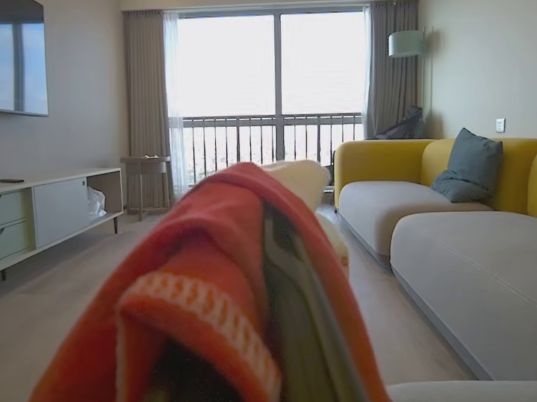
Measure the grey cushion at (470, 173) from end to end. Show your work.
True size ≈ 33.3 cm
Edge pixels: (455, 201), (488, 140)
Apparent size = √((488 - 455)² + (201 - 140)²) = 69 px
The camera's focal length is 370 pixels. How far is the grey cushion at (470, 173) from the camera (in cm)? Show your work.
Distance = focal length × true size / apparent size = 370 × 33.3 / 69 = 178.6 cm
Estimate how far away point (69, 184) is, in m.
2.022
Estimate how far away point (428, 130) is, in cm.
326.8
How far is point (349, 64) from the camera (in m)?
3.717
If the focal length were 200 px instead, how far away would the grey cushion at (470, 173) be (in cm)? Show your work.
Distance = focal length × true size / apparent size = 200 × 33.3 / 69 = 96.5 cm
